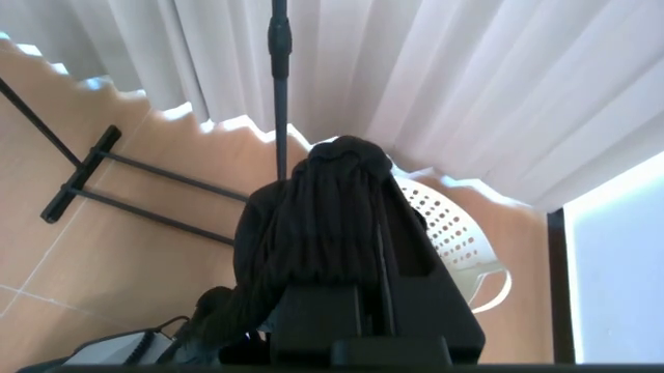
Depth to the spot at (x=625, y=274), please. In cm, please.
The depth is 97.1 cm.

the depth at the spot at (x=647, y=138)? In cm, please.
Depth: 93.5 cm.

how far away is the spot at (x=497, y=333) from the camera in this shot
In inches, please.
Roughly 44.7 in.

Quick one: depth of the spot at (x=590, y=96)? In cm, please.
Roughly 88.5 cm.

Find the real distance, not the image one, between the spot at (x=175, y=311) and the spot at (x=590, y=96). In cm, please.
Around 134.1 cm, point to point.

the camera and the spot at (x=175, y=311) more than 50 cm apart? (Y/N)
Y

